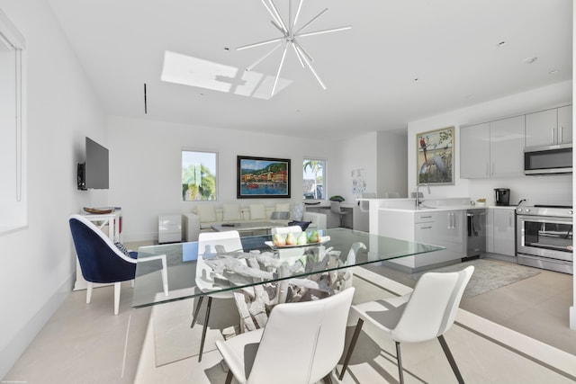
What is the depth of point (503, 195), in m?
4.520
